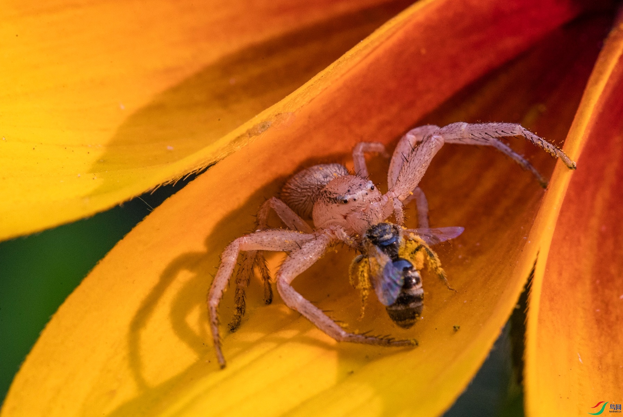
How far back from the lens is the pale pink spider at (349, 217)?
5.2 cm

